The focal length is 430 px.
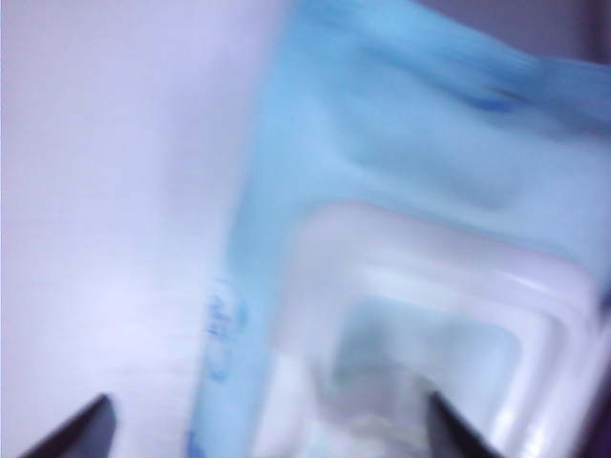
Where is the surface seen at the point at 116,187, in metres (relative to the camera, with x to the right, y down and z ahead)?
(-0.074, -0.015, 0.167)

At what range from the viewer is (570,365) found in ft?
0.585

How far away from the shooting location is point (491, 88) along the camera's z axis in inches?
6.23

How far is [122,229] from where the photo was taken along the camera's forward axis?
17.1 centimetres

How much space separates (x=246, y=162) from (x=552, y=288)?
0.415 feet

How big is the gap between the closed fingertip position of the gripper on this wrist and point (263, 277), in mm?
76

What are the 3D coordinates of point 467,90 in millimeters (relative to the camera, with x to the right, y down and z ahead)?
(57, -50, 158)

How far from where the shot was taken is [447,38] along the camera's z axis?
15.4 cm

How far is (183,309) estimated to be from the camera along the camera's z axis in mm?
180

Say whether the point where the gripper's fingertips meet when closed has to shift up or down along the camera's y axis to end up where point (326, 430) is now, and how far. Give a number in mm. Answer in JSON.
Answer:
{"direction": "down", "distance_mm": 49}

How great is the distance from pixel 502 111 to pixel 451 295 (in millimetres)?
71

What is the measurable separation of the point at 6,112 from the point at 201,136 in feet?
0.235

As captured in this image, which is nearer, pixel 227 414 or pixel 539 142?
pixel 539 142

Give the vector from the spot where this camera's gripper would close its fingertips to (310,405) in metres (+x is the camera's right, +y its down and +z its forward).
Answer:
(0.009, 0.037, 0.086)

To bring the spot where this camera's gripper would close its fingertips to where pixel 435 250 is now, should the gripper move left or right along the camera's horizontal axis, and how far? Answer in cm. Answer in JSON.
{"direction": "right", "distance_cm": 5.6}

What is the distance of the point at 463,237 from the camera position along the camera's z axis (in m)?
0.163

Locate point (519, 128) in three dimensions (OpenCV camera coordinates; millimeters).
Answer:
(75, -36, 157)

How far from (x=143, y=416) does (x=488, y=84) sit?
0.196 meters

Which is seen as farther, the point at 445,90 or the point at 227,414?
the point at 227,414

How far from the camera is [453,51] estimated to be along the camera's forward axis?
0.156m

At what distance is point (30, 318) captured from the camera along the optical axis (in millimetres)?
181

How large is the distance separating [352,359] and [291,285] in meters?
0.040

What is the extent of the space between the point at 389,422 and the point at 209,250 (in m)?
0.103

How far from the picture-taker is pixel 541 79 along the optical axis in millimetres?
158

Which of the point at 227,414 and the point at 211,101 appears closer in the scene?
the point at 211,101
